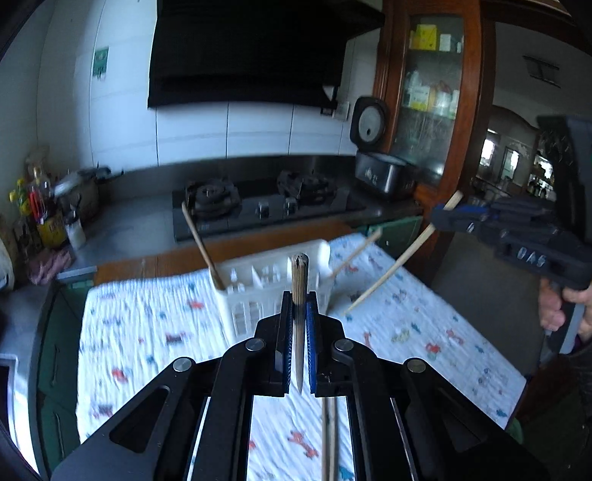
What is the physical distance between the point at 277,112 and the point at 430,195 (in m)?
0.876

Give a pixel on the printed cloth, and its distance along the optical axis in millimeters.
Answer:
(145, 328), 356 millimeters

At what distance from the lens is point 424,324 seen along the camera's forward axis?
423 millimetres

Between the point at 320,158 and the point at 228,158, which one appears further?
the point at 320,158

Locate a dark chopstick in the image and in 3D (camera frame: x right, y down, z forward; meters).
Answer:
[298,282], at (0.001, 0.021, 0.115)

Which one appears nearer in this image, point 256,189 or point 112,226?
point 112,226

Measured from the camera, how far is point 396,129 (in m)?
1.185

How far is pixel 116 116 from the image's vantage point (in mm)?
671

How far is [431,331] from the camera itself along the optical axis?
0.406 metres

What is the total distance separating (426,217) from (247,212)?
89.5cm

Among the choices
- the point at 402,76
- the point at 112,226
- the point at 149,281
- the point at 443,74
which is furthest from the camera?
the point at 402,76

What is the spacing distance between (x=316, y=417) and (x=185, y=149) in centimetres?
107.2

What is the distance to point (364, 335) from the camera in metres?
0.400

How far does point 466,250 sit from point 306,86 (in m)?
2.663

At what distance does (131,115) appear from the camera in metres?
0.707

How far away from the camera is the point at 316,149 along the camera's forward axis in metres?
1.237

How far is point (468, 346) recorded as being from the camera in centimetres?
36.3

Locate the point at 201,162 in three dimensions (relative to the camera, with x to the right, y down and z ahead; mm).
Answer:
(-432, -354, 966)

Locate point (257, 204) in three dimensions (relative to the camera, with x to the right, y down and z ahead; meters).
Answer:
(-0.148, -0.137, 0.884)

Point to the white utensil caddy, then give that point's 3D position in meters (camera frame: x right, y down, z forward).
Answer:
[267,293], at (-0.038, 0.071, 0.309)
